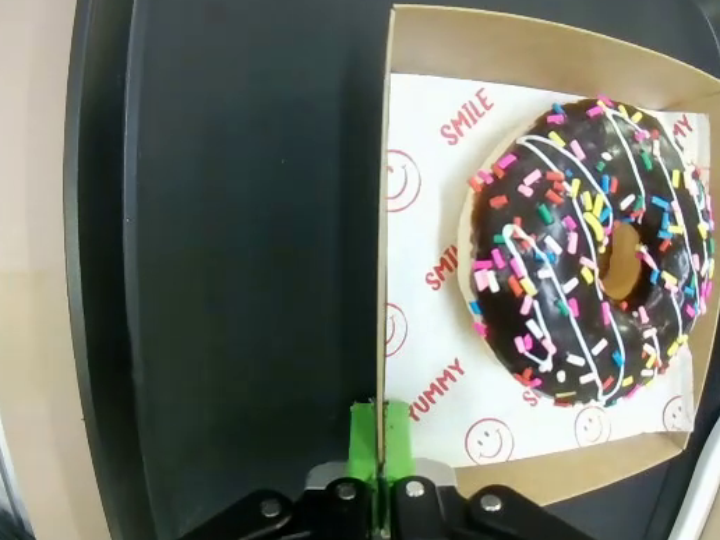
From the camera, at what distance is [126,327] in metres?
0.15

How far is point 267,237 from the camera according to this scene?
0.504 feet

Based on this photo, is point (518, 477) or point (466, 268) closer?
point (466, 268)

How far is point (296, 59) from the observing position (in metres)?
0.14

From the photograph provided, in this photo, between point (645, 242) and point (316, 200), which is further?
point (316, 200)

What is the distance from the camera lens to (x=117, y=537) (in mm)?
146

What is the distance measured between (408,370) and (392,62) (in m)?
0.09

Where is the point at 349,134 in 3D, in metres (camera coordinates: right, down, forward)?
(-0.003, -0.042, 0.153)

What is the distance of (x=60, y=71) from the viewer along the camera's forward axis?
0.13 metres

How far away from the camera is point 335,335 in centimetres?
16.4

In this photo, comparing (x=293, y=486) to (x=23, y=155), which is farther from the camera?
(x=293, y=486)

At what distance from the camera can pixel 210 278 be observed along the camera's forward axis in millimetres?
152

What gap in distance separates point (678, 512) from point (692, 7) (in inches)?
9.90

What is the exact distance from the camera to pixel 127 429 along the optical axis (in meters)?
0.15

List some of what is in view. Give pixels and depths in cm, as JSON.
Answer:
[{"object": "tray", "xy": [235, 212], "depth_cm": 15.0}]

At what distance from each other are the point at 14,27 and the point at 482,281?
0.16m

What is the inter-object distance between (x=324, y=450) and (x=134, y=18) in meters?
0.16

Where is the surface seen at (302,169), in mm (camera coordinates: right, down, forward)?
(-18, -31, 152)
